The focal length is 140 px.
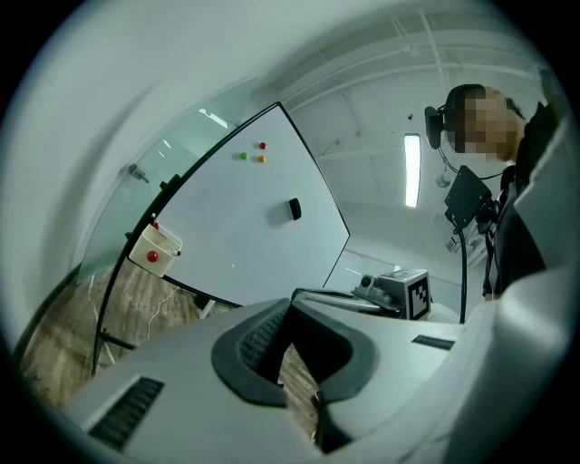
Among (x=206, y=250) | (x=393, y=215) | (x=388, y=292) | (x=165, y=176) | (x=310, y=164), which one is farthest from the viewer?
(x=393, y=215)

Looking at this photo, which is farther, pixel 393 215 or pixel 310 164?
pixel 393 215

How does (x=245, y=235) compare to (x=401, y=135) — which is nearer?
(x=245, y=235)

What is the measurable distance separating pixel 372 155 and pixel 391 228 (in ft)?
5.98

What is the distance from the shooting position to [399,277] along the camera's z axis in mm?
146

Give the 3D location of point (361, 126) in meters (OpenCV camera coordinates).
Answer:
(1.178, -1.694, 1.741)

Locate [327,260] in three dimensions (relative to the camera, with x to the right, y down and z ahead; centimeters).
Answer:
(30.9, 23.5, 104.2)

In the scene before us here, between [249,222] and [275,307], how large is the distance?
0.51 m

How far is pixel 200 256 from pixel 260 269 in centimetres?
28.6

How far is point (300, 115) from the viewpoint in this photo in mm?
2125

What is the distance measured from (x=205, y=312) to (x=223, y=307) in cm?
44.3

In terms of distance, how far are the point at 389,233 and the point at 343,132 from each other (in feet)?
8.19

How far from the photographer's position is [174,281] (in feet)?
1.31

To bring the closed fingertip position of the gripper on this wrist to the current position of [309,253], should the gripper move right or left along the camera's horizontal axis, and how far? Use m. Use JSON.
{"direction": "right", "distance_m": 0.128}

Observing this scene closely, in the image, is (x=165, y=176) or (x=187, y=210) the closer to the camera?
(x=187, y=210)

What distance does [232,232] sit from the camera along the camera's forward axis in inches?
20.62

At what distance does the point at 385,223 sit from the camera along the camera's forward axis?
300.1 cm

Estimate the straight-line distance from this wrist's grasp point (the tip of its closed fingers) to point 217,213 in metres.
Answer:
0.47

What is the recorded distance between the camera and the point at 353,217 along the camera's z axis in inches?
139.08

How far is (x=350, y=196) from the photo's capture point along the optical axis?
3457 mm

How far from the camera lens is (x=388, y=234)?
290.3 centimetres

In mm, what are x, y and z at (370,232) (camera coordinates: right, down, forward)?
(2083, 43, 3182)

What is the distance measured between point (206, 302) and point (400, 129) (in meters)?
3.67

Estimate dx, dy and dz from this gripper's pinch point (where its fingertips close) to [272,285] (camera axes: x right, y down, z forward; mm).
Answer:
(-96, 250, 608)

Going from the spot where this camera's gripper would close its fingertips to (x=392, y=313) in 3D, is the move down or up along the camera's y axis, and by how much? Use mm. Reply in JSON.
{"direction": "down", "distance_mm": 44}

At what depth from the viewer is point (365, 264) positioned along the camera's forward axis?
9.921 feet

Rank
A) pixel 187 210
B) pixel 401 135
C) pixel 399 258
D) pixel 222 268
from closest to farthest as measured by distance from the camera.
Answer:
pixel 187 210
pixel 222 268
pixel 401 135
pixel 399 258
